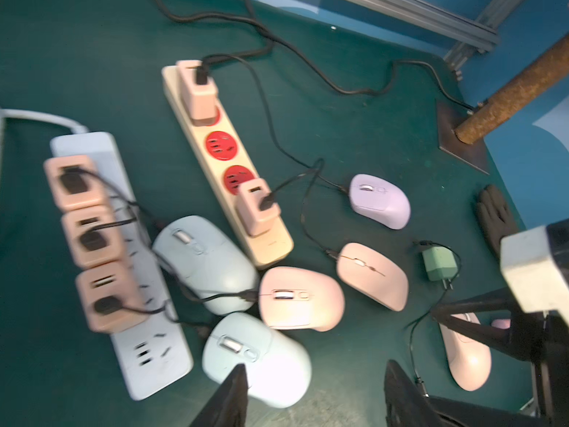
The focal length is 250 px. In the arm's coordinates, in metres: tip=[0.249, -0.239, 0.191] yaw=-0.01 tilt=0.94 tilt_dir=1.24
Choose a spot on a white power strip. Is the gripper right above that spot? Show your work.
White power strip: pixel (151, 349)
Spot straight below the gripper: (250, 349)
Error right in the image ≈ -0.079 m
Error up in the image ≈ 0.001 m
Image right, in the arm's axes = (cos(yaw), sin(yaw)) = (cos(-0.01), sin(-0.01)) = (1.000, -0.010)
Image up, in the arm's axes = (-sin(yaw), cos(yaw)) = (0.010, 1.000)
Move = error right × image right + error up × image up = -0.079 × (1.000, -0.010) + 0.001 × (0.010, 1.000) = (-0.079, 0.002) m
New position = tip + move = (0.249, -0.239) + (-0.079, 0.002) = (0.170, -0.237) m
Length of the move = √((-0.079)² + 0.002²) = 0.079 m
Lined up (within 0.02 m)? 0.079 ≥ 0.02, so no
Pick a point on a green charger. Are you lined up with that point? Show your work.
Green charger: pixel (438, 261)
Spot straight below the gripper: (250, 349)
Error right in the image ≈ 0.260 m
Error up in the image ≈ 0.103 m
Image right, in the arm's axes = (cos(yaw), sin(yaw)) = (cos(-0.01), sin(-0.01)) = (1.000, -0.010)
Image up, in the arm's axes = (-sin(yaw), cos(yaw)) = (0.010, 1.000)
Move = error right × image right + error up × image up = 0.260 × (1.000, -0.010) + 0.103 × (0.010, 1.000) = (0.261, 0.100) m
New position = tip + move = (0.249, -0.239) + (0.261, 0.100) = (0.510, -0.139) m
Length of the move = √(0.261² + 0.100²) = 0.280 m
Lined up (within 0.02 m)? 0.280 ≥ 0.02, so no
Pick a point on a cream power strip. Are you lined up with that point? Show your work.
Cream power strip: pixel (227, 166)
Spot straight below the gripper: (250, 349)
Error right in the image ≈ -0.043 m
Error up in the image ≈ 0.172 m
Image right, in the arm's axes = (cos(yaw), sin(yaw)) = (cos(-0.01), sin(-0.01)) = (1.000, -0.010)
Image up, in the arm's axes = (-sin(yaw), cos(yaw)) = (0.010, 1.000)
Move = error right × image right + error up × image up = -0.043 × (1.000, -0.010) + 0.172 × (0.010, 1.000) = (-0.041, 0.172) m
New position = tip + move = (0.249, -0.239) + (-0.041, 0.172) = (0.208, -0.067) m
Length of the move = √((-0.041)² + 0.172²) = 0.177 m
Lined up (within 0.02 m)? 0.177 ≥ 0.02, so no
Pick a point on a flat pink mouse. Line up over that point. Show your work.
Flat pink mouse: pixel (374, 275)
Spot straight below the gripper: (250, 349)
Error right in the image ≈ 0.146 m
Error up in the image ≈ 0.075 m
Image right, in the arm's axes = (cos(yaw), sin(yaw)) = (cos(-0.01), sin(-0.01)) = (1.000, -0.010)
Image up, in the arm's axes = (-sin(yaw), cos(yaw)) = (0.010, 1.000)
Move = error right × image right + error up × image up = 0.146 × (1.000, -0.010) + 0.075 × (0.010, 1.000) = (0.147, 0.074) m
New position = tip + move = (0.249, -0.239) + (0.147, 0.074) = (0.396, -0.165) m
Length of the move = √(0.147² + 0.074²) = 0.165 m
Lined up already (within 0.02 m)? 0.165 ≥ 0.02, so no
